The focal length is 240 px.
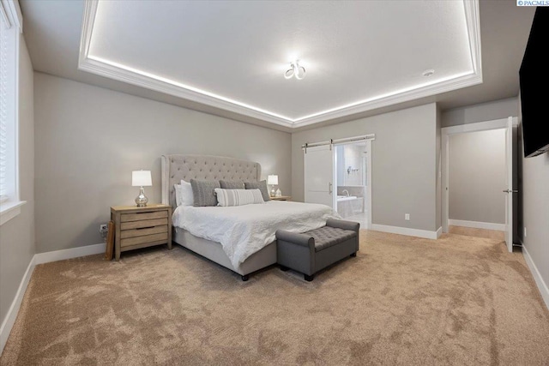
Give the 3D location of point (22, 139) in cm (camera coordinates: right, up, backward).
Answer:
(-234, 41, -222)

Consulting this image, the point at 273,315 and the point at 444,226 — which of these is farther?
the point at 444,226

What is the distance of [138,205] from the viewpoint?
11.2ft

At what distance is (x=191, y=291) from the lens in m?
2.25

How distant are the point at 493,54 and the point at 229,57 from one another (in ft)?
9.61

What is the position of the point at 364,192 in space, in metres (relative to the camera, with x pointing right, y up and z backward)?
(2.99, -0.31, -7.89)

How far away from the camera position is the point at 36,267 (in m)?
2.79

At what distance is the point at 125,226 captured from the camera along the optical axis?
3.11 metres

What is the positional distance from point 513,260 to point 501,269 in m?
0.55

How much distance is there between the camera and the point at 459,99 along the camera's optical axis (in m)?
3.93

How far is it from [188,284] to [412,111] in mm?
4595

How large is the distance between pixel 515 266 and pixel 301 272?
2604 millimetres

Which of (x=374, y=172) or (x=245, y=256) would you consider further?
(x=374, y=172)

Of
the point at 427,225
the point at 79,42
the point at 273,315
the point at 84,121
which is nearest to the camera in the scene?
the point at 273,315

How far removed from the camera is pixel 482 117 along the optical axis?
4.12 m

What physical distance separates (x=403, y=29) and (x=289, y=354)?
2.99m

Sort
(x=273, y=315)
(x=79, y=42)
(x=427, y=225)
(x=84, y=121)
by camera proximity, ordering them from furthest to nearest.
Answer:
(x=427, y=225)
(x=84, y=121)
(x=79, y=42)
(x=273, y=315)

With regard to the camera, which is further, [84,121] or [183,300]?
[84,121]

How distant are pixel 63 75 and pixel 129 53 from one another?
3.25 feet

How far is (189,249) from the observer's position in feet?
11.2

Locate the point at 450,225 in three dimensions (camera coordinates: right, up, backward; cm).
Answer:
(412, -98, -558)

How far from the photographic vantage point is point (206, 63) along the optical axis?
3068 millimetres

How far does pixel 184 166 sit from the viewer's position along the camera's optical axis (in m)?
4.09
